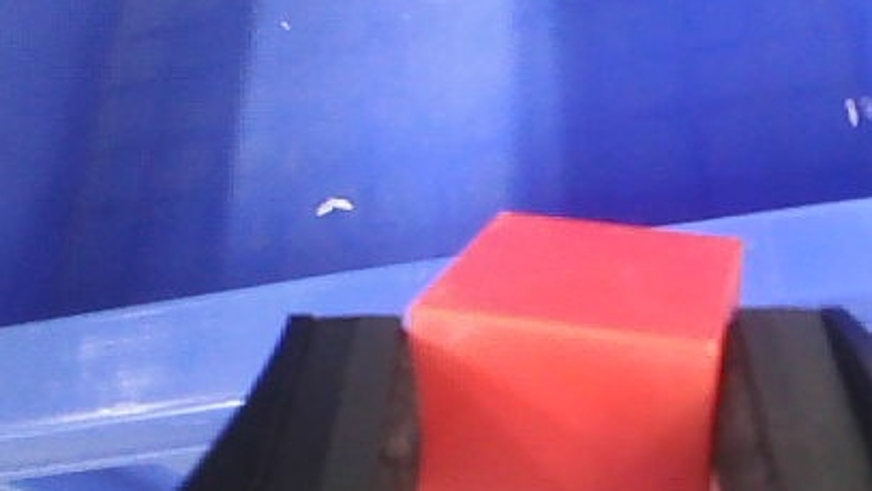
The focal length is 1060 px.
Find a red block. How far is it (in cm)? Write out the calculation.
Position in the image: (568, 341)
Edges: (420, 401), (710, 432)
Apparent size = √((710 - 420)² + (432 - 401)²) = 292 px
Real size ≈ 2.9 cm
Distance from the camera = focal length · real size / apparent size = 1060 · 2.9 / 292 = 10.5 cm
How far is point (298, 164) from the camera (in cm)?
41.4
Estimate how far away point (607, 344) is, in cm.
10.3
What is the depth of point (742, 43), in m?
0.403
